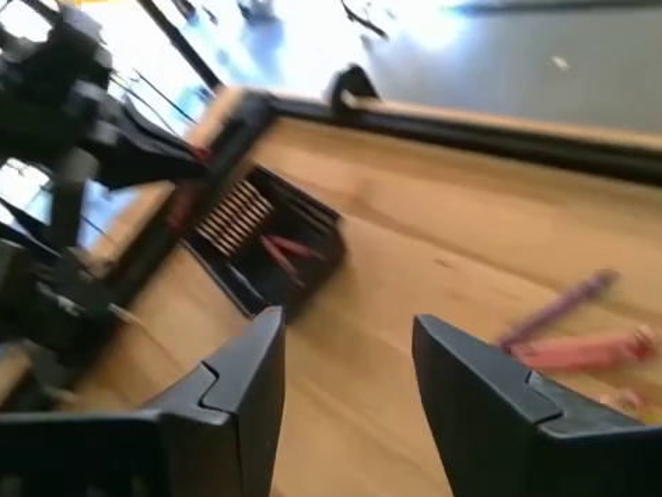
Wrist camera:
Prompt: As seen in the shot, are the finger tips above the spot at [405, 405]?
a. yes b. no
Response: a

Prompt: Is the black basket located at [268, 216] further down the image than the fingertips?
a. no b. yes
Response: a

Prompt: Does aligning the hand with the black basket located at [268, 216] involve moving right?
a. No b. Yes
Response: a

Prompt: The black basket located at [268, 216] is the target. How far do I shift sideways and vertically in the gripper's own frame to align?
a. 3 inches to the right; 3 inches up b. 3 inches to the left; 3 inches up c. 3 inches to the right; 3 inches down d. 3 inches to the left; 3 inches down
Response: d

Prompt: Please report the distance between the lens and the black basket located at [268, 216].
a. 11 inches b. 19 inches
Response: b

